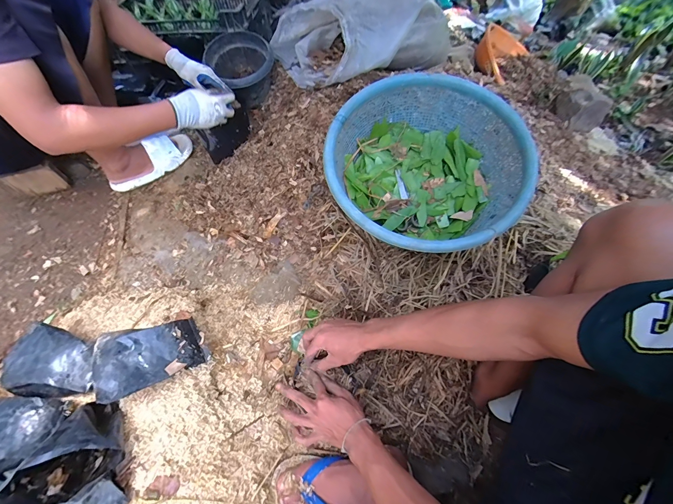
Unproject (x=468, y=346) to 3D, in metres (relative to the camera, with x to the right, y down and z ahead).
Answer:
(0.189, 0.135, 0.427)

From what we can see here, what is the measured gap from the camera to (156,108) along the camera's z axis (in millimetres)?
663

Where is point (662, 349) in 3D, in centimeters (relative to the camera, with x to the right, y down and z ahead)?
(27.1, 8.1, 24.8)

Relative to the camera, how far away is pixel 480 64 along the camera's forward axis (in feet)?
4.726

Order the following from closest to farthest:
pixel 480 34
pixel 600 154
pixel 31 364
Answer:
pixel 31 364 < pixel 600 154 < pixel 480 34

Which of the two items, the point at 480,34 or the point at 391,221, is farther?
the point at 480,34

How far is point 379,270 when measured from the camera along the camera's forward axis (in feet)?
2.177

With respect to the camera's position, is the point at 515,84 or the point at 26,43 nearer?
the point at 26,43

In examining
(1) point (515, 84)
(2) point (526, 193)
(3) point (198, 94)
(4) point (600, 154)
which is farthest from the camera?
(1) point (515, 84)

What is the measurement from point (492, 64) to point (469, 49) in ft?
0.534

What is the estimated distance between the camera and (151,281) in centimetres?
79.1

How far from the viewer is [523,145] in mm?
556

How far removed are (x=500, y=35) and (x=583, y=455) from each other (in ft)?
5.747

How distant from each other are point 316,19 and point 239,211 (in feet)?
2.385

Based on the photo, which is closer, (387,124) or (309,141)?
(387,124)

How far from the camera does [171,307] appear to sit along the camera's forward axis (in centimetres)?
65.9

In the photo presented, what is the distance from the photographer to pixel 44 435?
0.515 meters

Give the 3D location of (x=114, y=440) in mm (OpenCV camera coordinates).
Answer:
(-322, 274, 434)

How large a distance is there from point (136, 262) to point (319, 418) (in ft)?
2.124

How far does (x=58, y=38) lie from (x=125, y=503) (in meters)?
0.861

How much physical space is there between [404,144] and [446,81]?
140mm

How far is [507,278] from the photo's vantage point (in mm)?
635

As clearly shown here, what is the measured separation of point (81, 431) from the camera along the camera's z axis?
43.2 cm
